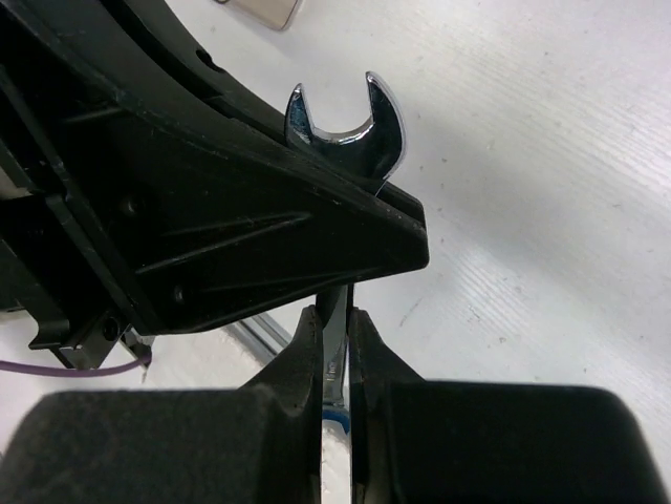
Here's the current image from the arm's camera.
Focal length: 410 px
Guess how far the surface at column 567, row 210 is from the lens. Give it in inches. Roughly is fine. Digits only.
9
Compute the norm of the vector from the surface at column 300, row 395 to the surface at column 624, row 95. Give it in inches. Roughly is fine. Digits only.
9
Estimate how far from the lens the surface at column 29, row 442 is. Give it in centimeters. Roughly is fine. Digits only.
3
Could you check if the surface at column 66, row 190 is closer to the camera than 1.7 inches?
No
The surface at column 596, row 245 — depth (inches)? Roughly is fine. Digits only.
9
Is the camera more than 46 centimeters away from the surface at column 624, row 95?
No
